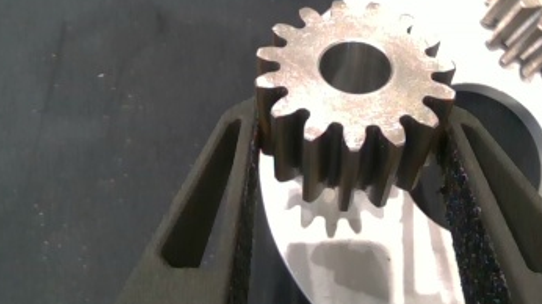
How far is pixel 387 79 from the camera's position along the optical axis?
109 millimetres

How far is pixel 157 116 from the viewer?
17.5 cm

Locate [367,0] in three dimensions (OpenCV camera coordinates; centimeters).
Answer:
(3.5, -5.4, 17.9)

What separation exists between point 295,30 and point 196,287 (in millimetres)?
63

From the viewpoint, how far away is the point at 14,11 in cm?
18.4

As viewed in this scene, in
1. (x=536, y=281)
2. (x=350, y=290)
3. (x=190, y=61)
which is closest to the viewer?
(x=536, y=281)

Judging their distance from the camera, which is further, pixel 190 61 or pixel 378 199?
pixel 190 61

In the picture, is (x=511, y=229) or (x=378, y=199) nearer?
(x=511, y=229)

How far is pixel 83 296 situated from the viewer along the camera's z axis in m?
0.16

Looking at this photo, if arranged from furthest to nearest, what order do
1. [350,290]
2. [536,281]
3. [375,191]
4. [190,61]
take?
[190,61], [350,290], [375,191], [536,281]

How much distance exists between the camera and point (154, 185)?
170 mm

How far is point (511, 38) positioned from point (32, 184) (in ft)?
0.55

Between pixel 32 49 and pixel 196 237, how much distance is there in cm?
12.7

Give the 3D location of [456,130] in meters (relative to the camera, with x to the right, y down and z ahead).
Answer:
(0.038, -0.004, 0.101)

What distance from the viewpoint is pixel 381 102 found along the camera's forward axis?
102mm

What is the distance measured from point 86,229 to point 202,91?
2.30 inches

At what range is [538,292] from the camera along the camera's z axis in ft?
0.23

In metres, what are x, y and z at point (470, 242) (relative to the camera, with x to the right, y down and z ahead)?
(0.037, 0.017, 0.093)

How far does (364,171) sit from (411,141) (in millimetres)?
12

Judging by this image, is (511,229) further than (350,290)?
No

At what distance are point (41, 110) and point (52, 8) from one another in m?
0.04

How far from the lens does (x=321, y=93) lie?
103mm

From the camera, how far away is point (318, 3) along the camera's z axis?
7.32 inches
